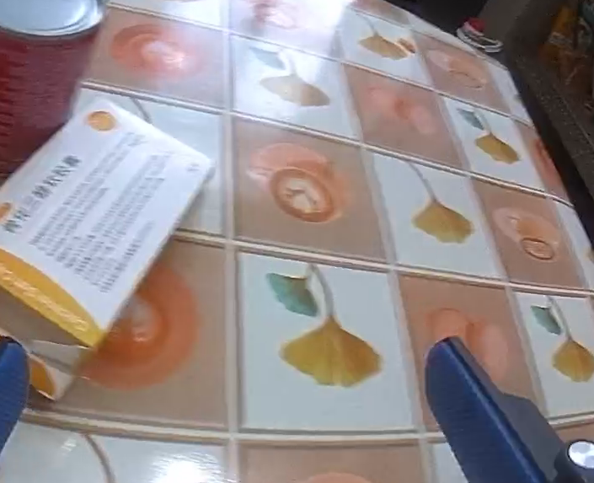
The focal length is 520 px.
The camera is separated from the spot at pixel (3,147) by 21.7 cm.
Of the spot at pixel (519,63) and the spot at pixel (553,196), the one sitting further away is the spot at pixel (519,63).
Along the camera's viewing axis, the spot at pixel (493,258) is 36.7 cm out.
The spot at pixel (5,454) has a depth from the camera of 17.1 cm.
